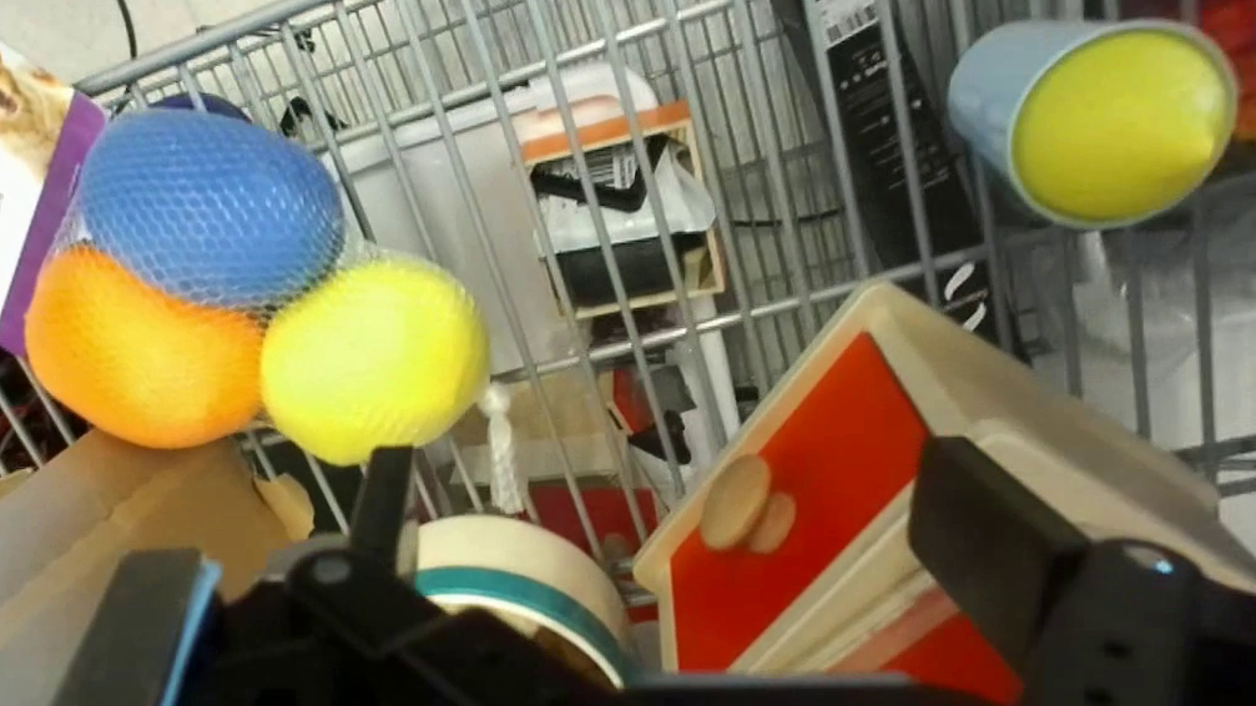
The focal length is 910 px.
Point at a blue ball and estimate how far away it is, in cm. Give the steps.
Location: (208, 200)
Opposite edges: (82, 166), (340, 252)
Apparent size = √((340 − 82)² + (252 − 166)²) = 272 px
Real size ≈ 8.3 cm
Depth = focal length × real size / apparent size = 910 × 8.3 / 272 = 27.8 cm
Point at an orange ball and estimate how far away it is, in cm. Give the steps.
Location: (147, 358)
Opposite edges: (28, 309), (259, 408)
Apparent size = √((259 − 28)² + (408 − 309)²) = 251 px
Real size ≈ 8.3 cm
Depth = focal length × real size / apparent size = 910 × 8.3 / 251 = 30.1 cm
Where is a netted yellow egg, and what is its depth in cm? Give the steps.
Location: (374, 349)
Opposite edges: (262, 390), (485, 327)
Apparent size = √((485 − 262)² + (390 − 327)²) = 232 px
Real size ≈ 7.9 cm
Depth = focal length × real size / apparent size = 910 × 7.9 / 232 = 31.0 cm
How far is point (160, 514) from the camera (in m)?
0.35
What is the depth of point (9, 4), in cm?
101.0
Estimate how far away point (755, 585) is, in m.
0.28
